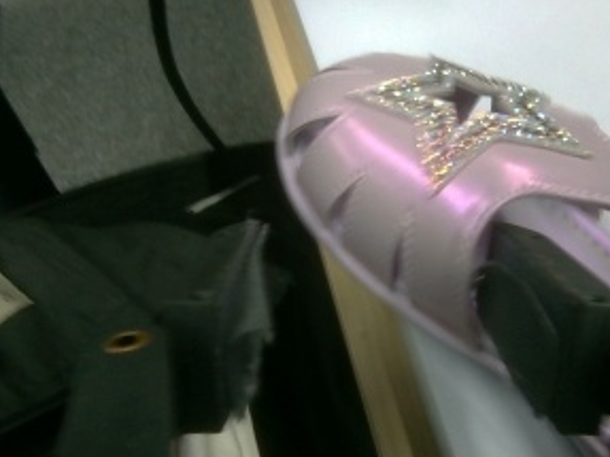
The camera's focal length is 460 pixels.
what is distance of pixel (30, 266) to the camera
Roughly 25.6 centimeters from the viewpoint.
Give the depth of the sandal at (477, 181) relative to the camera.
Looks like 9.4 centimeters.
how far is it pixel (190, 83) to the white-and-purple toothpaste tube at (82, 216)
I can't find the white-and-purple toothpaste tube in this picture.
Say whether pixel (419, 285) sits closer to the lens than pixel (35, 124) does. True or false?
True.
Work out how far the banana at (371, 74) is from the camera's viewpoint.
I can't answer that: there isn't a banana in the photo.
